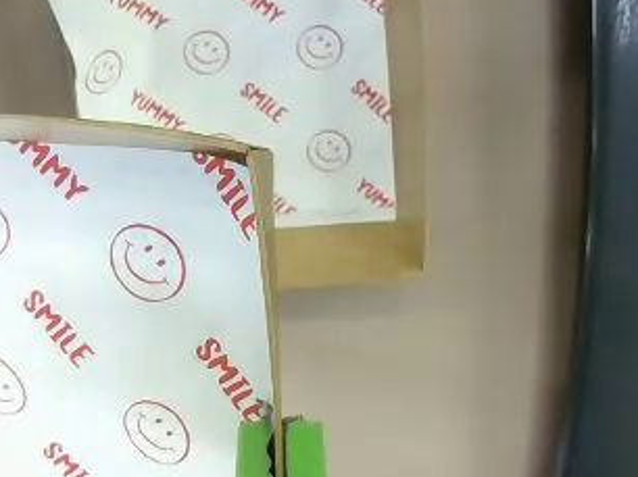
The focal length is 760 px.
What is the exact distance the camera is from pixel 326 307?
343 millimetres

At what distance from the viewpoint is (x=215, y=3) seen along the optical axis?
0.279 m

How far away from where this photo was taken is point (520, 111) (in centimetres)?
30.4

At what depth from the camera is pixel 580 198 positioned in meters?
0.319

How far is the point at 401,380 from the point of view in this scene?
360 millimetres

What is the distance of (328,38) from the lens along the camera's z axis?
28.9cm

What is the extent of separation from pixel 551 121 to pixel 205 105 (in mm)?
143

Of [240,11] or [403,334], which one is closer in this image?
[240,11]

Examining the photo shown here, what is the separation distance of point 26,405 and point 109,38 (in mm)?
157

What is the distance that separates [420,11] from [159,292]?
0.185 metres

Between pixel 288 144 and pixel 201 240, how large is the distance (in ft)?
0.559

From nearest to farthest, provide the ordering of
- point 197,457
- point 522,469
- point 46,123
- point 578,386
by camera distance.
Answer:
point 46,123, point 197,457, point 578,386, point 522,469

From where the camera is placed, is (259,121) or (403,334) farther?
(403,334)

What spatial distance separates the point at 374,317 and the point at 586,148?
0.122 m

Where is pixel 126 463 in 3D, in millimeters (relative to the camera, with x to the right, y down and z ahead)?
(-43, 51, 162)

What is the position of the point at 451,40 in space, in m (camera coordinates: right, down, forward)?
(0.053, -0.079, 0.292)

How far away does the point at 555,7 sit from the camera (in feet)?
0.934

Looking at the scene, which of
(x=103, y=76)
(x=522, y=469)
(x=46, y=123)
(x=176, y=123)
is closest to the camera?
(x=46, y=123)

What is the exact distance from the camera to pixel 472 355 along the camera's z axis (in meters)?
0.354

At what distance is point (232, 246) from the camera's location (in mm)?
143

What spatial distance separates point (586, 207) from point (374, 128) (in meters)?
0.094

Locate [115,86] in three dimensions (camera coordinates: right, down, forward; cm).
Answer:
(-7.7, -5.9, 27.9)

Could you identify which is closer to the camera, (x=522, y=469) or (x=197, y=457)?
(x=197, y=457)
